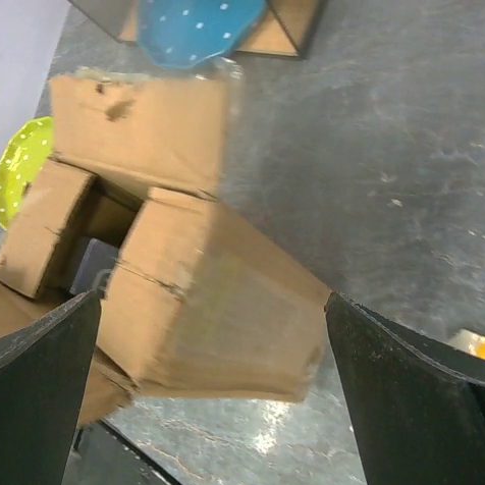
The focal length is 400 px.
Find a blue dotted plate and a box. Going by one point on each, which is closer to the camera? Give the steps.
Blue dotted plate: at (182, 33), depth: about 48.6 cm
Box: at (212, 315), depth: about 20.3 cm
Depths: 20.3 < 48.6
Answer: box
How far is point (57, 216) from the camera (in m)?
0.262
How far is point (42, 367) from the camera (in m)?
0.100
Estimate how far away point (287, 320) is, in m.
0.273
